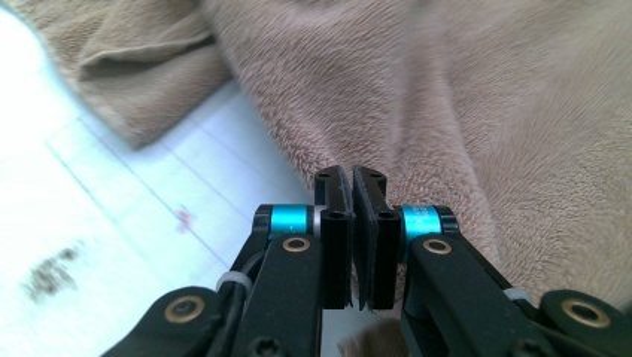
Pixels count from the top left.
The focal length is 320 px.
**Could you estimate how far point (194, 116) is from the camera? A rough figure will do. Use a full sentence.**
Looking through the camera, point (194, 116) is about 0.17 metres away.

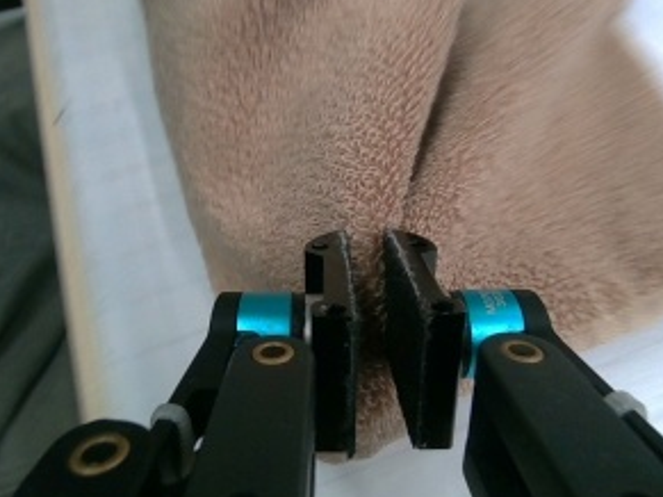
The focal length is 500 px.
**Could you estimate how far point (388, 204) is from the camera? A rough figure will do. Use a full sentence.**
Looking through the camera, point (388, 204) is about 0.13 metres away.

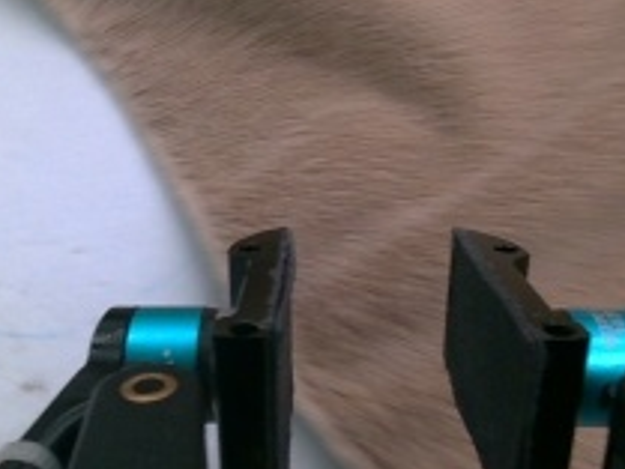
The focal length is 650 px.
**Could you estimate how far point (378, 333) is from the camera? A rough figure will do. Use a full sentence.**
Looking through the camera, point (378, 333) is about 0.14 metres away.

